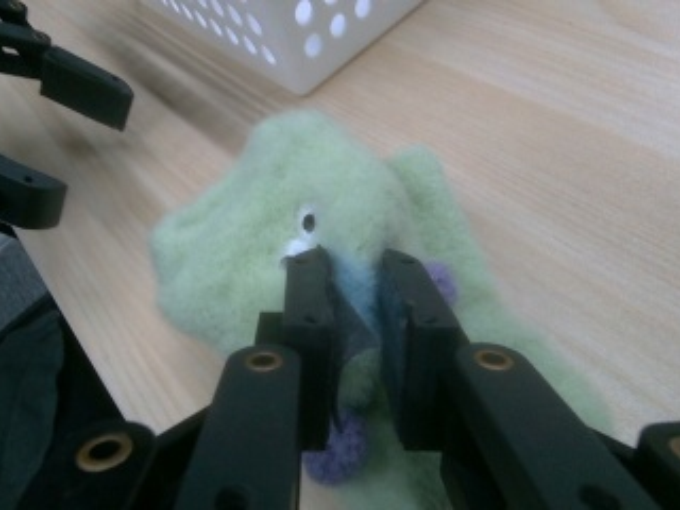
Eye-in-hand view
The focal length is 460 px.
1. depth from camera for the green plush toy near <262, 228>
9.5 centimeters
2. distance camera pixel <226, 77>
23.9 centimeters
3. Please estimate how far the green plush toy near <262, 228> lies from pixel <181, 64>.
20.3 centimeters
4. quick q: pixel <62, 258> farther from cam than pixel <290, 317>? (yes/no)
yes
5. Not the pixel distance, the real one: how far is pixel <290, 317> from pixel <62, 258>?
17.3 centimeters
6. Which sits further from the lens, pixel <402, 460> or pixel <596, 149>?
pixel <596, 149>
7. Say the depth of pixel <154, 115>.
23.8 centimeters
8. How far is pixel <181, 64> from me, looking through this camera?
25.5 centimeters
